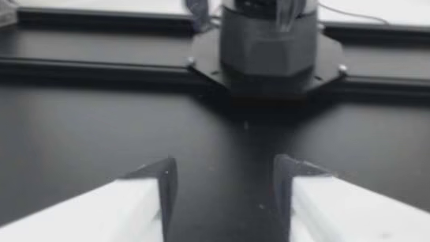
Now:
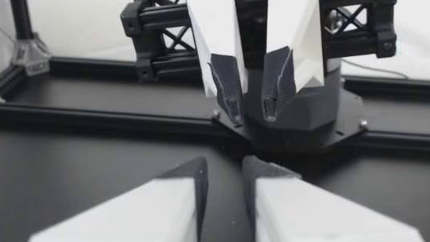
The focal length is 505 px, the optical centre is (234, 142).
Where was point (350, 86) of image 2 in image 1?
[327, 32]
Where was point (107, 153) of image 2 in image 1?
[80, 103]
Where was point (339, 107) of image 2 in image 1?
[317, 51]
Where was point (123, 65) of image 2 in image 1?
[96, 14]
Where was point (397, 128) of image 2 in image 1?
[376, 73]
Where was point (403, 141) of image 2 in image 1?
[382, 86]
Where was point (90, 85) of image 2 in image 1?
[61, 36]
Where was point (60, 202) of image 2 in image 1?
[32, 154]
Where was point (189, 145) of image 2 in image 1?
[165, 94]
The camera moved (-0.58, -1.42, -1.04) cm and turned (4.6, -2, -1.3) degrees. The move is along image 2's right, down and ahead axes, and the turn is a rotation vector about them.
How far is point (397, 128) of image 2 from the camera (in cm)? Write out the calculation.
Same point in image 1: (376, 73)
Lens distortion: small
With the camera's turn undone = (376, 73) rotated by (-4.6, 2, 1.3) degrees = (395, 117)
Shift in y = 117 - 128 = -11 px
Pixels from centre = 117 - 142 = -25 px
Depth = (focal length * move down - pixels from centre * move ahead) / shift = (505 * (-1.42) - (-25) * (-1.04)) / (-11) = (-717.1 - 26) / (-11) = -743.1 / (-11) = 67.6 cm
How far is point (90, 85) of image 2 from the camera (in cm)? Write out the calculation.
Same point in image 1: (61, 36)
Lens distortion: small
With the camera's turn undone = (61, 36) rotated by (-4.6, 2, 1.3) degrees = (85, 75)
Shift in y = 75 - 85 = -10 px
Pixels from centre = 75 - 142 = -67 px
Depth = (focal length * move down - pixels from centre * move ahead) / shift = (505 * (-1.42) - (-67) * (-1.04)) / (-10) = (-717.1 - 69.68) / (-10) = -786.78 / (-10) = 78.7 cm
